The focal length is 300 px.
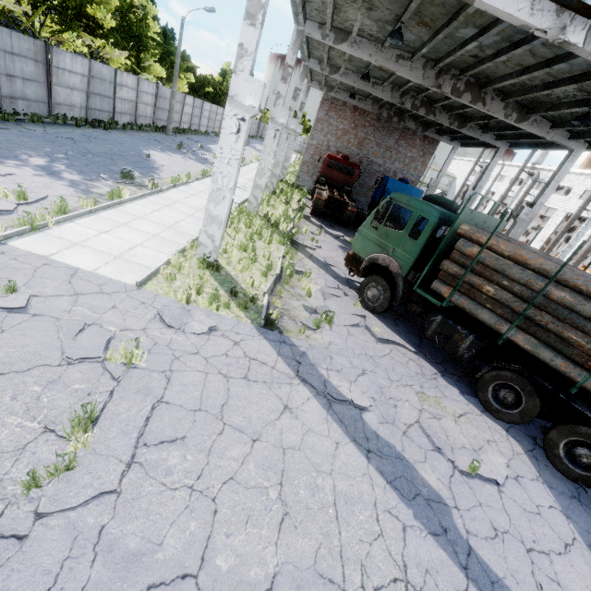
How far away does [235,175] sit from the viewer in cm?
793

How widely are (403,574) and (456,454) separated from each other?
2.72 metres

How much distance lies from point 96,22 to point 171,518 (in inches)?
1098

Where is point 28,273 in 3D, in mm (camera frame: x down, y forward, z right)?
(-438, 5965, -5396)

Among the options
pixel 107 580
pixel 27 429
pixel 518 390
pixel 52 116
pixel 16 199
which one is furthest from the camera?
pixel 52 116

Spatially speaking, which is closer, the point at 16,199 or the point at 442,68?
the point at 16,199

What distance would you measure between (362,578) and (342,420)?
222cm

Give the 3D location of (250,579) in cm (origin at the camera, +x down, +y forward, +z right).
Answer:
(305, 317, -48)

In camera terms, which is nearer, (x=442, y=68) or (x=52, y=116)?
(x=442, y=68)

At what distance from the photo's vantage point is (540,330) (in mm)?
6383

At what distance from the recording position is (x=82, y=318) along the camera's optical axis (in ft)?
17.9

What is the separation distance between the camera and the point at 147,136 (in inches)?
940

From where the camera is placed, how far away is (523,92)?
11070mm

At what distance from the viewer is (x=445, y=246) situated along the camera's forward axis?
25.5 ft

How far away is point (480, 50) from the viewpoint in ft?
32.5

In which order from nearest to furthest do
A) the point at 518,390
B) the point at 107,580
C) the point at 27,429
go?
1. the point at 107,580
2. the point at 27,429
3. the point at 518,390

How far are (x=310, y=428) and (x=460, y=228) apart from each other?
19.4ft

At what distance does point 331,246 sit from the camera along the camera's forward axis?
589 inches

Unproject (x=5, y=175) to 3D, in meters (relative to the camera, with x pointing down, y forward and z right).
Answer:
(-3.77, 9.31, -9.15)

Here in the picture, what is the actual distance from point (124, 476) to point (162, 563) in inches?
41.5

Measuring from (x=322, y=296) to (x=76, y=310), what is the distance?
6476 millimetres

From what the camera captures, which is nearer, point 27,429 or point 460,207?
point 27,429

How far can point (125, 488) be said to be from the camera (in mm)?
3482
